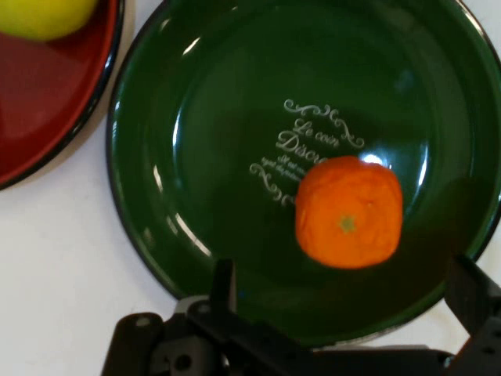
> If you measured straight from the red plate at (46, 102) to the yellow fruit at (43, 16) with a ruler, what would you get?
Approximately 7.1 cm.
> Jaw opening for the orange fruit at (347, 211)?
The orange fruit at (347, 211): about 5.7 cm.
> depth check: the orange fruit at (347, 211) vs the dark green plate at (203, 142), which is farther
The farther one is the dark green plate.
> Is the red plate at (46, 102) nearer to the camera than the yellow fruit at (43, 16), or the other way round?
The closer one is the yellow fruit.
